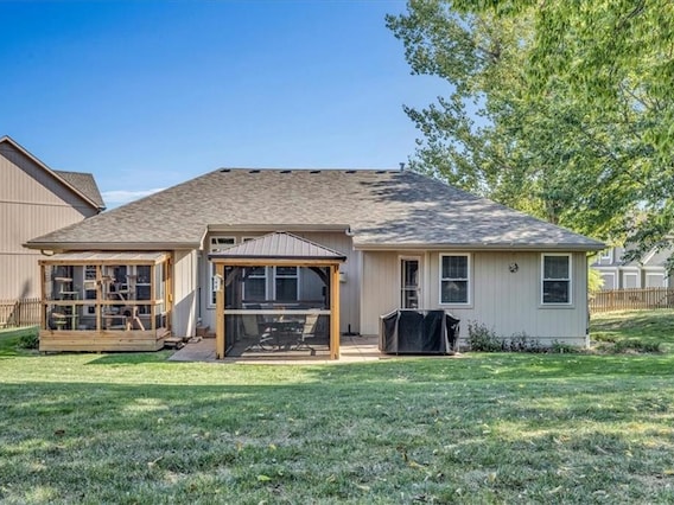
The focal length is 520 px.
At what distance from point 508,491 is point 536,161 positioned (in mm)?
18325

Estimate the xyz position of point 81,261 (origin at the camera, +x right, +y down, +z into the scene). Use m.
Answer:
(-5.87, 0.20, 11.97)

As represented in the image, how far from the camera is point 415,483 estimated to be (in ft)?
10.7

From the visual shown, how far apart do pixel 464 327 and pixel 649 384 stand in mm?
6079

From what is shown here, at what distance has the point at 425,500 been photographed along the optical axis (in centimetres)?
301

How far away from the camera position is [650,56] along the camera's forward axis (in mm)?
9783

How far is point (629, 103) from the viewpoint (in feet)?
61.2

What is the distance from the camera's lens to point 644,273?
1452 inches

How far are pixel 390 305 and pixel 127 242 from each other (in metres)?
6.93

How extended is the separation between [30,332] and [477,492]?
642 inches

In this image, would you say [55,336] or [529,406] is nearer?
[529,406]

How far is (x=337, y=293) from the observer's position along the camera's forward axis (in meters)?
11.3

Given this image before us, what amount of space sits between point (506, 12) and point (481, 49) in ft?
58.4

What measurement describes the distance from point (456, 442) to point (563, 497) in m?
1.06

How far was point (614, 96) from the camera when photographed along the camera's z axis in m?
8.11

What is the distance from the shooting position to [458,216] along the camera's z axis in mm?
14610

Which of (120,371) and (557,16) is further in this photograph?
(120,371)

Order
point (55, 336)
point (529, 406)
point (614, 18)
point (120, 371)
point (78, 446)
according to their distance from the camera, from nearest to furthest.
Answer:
1. point (78, 446)
2. point (529, 406)
3. point (614, 18)
4. point (120, 371)
5. point (55, 336)

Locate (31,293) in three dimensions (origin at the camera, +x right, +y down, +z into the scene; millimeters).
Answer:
(-12901, 1729, 21983)

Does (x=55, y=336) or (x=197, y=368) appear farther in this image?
(x=55, y=336)

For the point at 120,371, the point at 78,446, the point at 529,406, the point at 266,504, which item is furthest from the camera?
the point at 120,371

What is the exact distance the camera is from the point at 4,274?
21.0 meters

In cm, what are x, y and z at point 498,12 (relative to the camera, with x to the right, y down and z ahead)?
(239, -355, 778)
